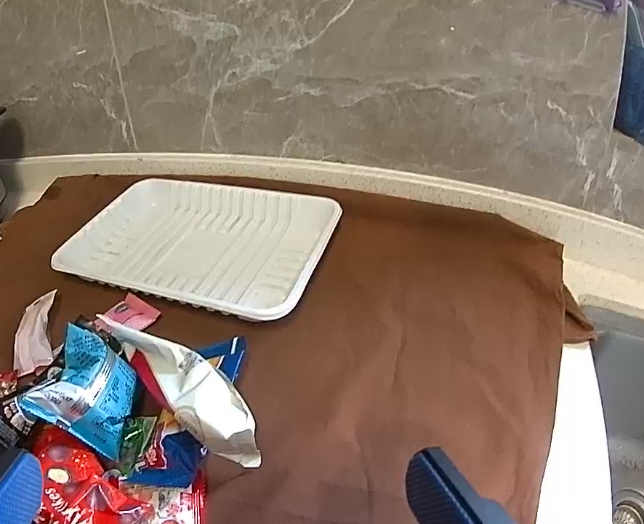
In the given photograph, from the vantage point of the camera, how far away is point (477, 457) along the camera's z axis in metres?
0.290

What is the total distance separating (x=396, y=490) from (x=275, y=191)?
0.375 m

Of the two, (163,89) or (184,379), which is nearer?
(184,379)

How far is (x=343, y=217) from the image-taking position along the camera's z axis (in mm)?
525

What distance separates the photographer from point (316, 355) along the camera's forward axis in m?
0.363

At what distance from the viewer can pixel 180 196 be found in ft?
1.802

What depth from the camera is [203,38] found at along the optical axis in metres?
0.470

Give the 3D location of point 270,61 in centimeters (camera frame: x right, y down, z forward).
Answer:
(-4.8, -23.3, 47.5)

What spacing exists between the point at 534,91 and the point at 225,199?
0.392 meters

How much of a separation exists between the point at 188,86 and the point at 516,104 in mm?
389

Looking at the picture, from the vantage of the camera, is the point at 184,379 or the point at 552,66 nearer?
the point at 184,379

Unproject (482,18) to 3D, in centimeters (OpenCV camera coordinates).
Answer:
(18.1, -25.5, 39.6)

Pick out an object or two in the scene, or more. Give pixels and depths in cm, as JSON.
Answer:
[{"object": "empty white ribbed tray", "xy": [200, 244], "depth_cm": 48.6}, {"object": "red bag", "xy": [83, 511], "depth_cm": 19.6}]

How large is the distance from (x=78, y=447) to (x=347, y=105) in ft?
1.432

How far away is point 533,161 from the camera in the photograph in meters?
0.473

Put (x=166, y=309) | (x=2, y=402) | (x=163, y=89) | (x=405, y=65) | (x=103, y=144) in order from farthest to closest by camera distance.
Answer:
(x=103, y=144) > (x=163, y=89) > (x=405, y=65) > (x=166, y=309) > (x=2, y=402)

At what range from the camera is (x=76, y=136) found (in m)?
0.583

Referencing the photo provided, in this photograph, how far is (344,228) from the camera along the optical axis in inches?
20.05
